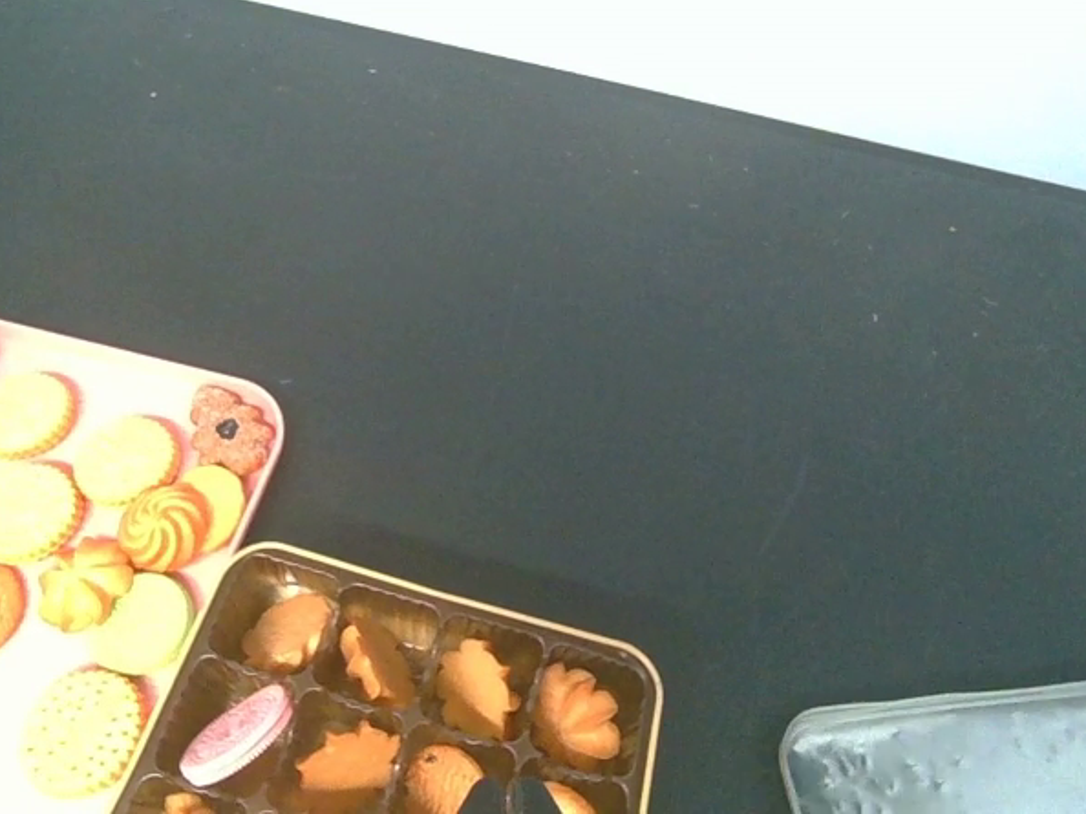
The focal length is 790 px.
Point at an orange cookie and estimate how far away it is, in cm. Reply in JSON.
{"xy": [165, 513], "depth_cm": 36.2}
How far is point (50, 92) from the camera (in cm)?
54.6
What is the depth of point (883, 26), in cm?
52.3
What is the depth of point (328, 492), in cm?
39.7
